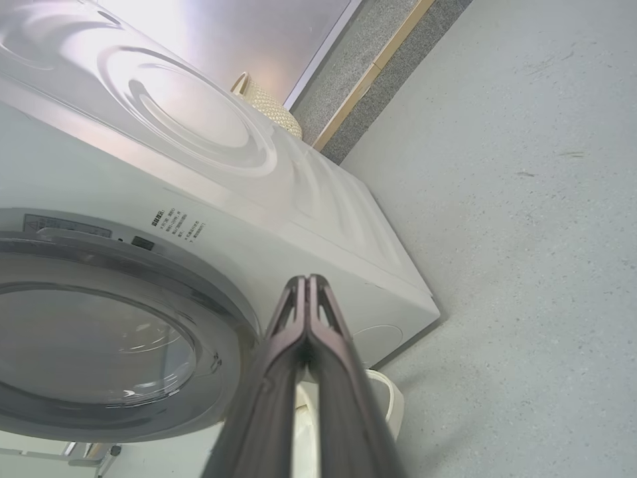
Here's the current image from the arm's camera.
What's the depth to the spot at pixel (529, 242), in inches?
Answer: 18.1 in
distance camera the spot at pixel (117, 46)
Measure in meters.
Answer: 0.398 m
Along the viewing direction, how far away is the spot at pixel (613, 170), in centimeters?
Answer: 40.4 cm
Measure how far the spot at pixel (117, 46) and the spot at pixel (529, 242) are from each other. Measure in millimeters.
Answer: 609 mm
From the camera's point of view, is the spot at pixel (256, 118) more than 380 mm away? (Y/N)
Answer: Y
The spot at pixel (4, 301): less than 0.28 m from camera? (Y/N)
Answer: N
